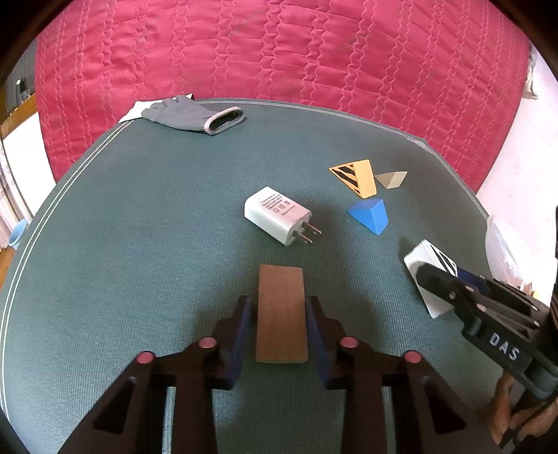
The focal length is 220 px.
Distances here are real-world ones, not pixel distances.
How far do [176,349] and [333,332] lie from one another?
8.9 cm

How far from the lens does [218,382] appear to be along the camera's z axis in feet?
0.21

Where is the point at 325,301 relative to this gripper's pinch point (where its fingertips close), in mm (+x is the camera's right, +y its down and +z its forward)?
(31, 3, 8)

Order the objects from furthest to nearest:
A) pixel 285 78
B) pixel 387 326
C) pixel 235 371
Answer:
pixel 285 78
pixel 387 326
pixel 235 371

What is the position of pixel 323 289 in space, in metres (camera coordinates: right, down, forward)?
(0.030, 0.030, 0.145)

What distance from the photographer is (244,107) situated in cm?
35.3

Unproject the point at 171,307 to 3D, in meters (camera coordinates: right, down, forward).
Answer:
(-0.069, 0.039, 0.119)

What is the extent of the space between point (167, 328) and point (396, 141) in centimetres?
50.8

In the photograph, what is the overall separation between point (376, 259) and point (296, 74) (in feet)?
1.45

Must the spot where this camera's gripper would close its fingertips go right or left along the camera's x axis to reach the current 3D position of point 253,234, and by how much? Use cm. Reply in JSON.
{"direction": "left", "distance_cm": 2.1}

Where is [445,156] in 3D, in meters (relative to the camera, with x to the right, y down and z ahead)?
(0.560, -0.300, 0.526)

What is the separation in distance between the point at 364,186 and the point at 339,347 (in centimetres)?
18.9

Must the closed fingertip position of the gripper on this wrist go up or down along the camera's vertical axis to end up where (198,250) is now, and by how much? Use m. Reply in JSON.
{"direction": "up", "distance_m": 0.031}

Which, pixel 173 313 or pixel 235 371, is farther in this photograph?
pixel 173 313

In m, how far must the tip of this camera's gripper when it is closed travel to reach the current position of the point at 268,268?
0.02

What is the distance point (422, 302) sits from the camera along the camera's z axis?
5.82 inches

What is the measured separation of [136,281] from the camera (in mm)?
124

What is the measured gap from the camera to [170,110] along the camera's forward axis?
27.3cm

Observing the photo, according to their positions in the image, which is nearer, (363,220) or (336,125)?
(363,220)

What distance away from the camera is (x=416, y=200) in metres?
0.24

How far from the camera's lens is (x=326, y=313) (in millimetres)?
134

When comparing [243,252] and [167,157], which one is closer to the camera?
[243,252]

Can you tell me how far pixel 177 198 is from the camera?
17.8 cm

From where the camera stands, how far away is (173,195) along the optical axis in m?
0.18

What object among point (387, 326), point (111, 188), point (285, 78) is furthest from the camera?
point (285, 78)

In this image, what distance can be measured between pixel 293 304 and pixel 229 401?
2.67 inches

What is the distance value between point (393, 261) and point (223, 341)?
155mm
